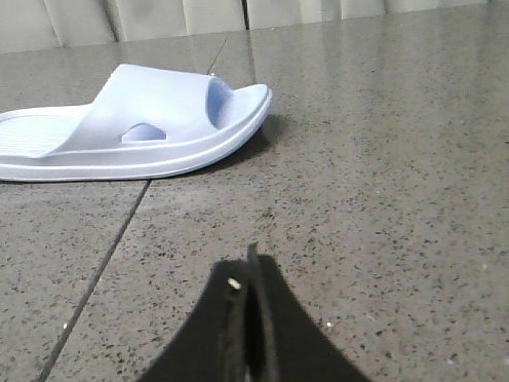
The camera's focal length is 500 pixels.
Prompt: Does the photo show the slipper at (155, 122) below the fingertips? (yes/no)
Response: No.

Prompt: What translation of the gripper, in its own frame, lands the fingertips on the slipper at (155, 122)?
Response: Shift 6 centimeters left, 3 centimeters down and 24 centimeters forward.

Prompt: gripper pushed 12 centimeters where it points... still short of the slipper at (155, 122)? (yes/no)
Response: Yes.

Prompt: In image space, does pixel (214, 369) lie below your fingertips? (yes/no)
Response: Yes.

